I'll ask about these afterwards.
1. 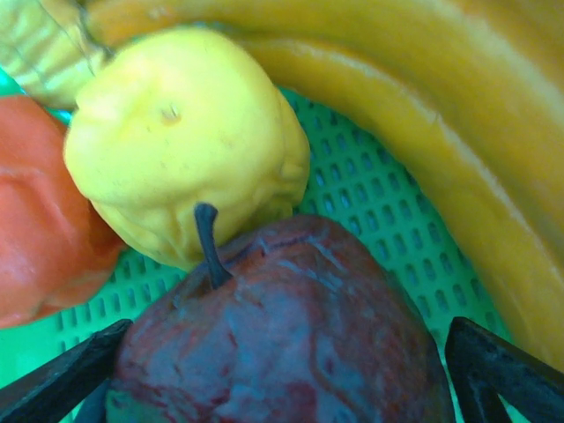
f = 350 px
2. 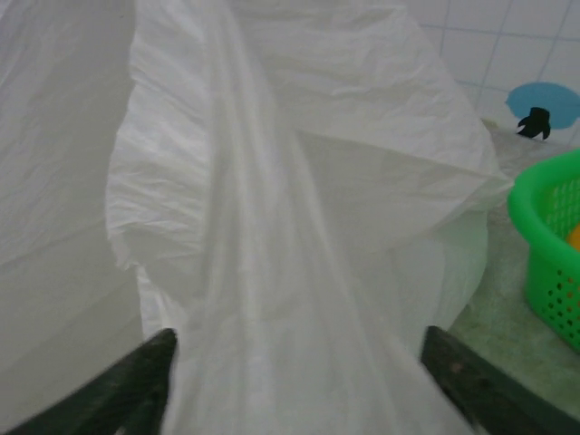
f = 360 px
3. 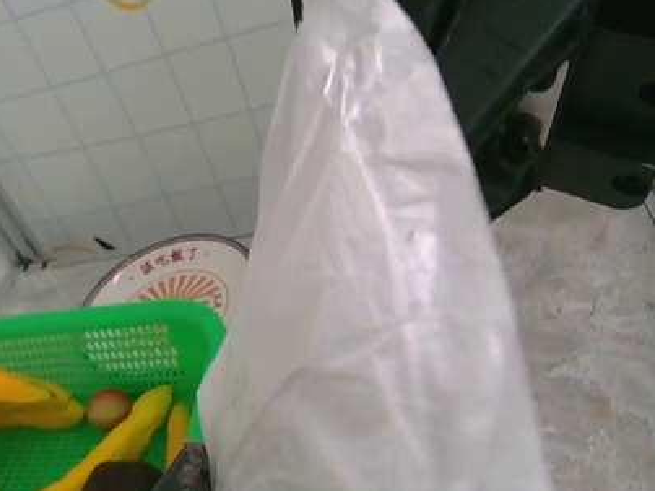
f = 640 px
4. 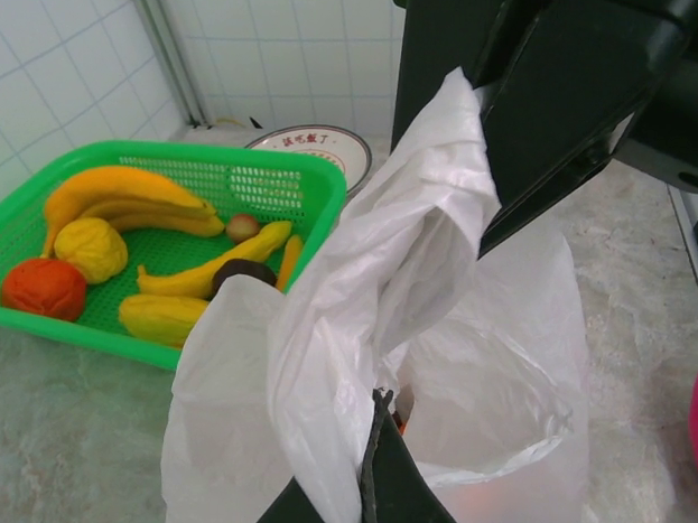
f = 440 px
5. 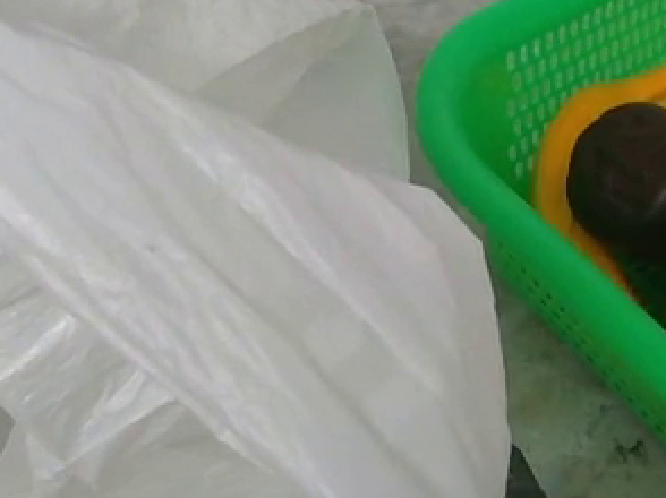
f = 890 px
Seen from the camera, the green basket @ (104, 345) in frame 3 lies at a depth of fifty-four centimetres.
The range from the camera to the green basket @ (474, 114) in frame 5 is thirty-four centimetres.
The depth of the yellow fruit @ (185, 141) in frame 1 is eight centimetres.
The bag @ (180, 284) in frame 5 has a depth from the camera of nine centimetres.
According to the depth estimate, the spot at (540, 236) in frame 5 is twenty-eight centimetres from the camera.
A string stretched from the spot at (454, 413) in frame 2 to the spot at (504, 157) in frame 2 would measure forty-four centimetres.
